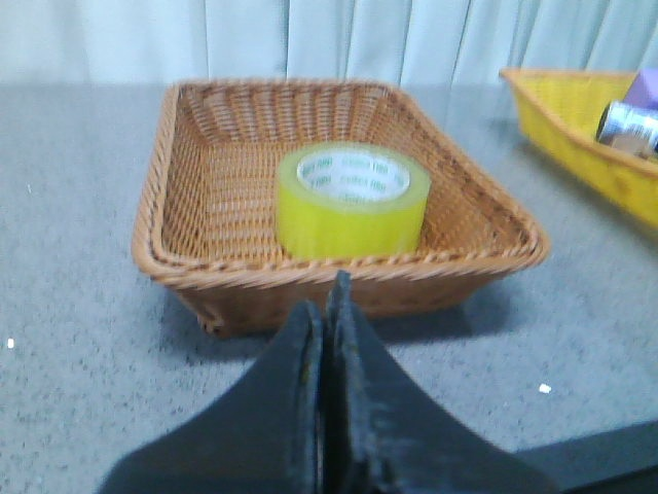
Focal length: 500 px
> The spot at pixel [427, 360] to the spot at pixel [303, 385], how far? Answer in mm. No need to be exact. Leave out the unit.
235
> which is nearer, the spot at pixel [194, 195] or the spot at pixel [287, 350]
spot at pixel [287, 350]
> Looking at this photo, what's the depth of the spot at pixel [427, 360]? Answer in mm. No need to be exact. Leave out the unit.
300
